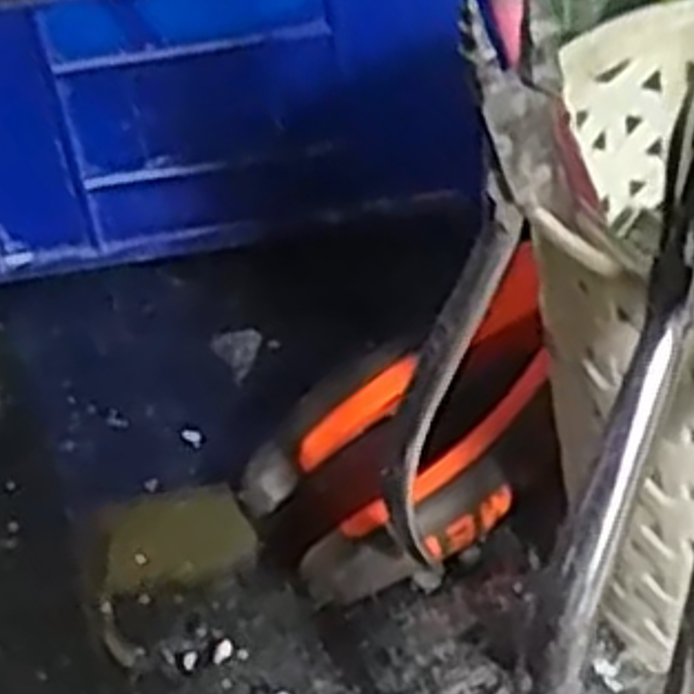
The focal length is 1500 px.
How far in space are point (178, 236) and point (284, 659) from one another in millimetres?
158

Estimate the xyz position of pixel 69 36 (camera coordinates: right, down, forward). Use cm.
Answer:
(-7.2, -8.1, 39.8)

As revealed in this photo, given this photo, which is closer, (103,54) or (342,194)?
(103,54)

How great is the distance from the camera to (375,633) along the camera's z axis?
32.8 centimetres

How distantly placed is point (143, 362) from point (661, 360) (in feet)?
0.706

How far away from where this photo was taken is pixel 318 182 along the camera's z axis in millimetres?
440

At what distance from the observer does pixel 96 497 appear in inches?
14.88

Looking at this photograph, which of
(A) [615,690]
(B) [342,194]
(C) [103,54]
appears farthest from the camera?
(B) [342,194]

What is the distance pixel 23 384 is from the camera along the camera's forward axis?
41.5cm

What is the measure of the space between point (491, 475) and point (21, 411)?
0.137 metres

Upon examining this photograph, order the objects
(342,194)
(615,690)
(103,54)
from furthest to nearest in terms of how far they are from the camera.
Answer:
(342,194), (103,54), (615,690)

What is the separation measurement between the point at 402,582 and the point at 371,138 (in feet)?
0.486

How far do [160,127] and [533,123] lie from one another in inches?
7.75

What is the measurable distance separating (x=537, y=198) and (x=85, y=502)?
0.560 feet

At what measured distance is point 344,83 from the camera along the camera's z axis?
415 mm

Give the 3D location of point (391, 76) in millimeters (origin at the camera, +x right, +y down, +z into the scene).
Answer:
(12, -75, 418)

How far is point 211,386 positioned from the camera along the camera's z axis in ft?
1.325

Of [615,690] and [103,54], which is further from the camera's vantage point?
[103,54]

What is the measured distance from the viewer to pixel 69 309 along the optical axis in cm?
43.8

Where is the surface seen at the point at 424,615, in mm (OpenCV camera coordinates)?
(17, 60, 332)

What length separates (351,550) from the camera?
0.328 meters

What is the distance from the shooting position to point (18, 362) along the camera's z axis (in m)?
0.426
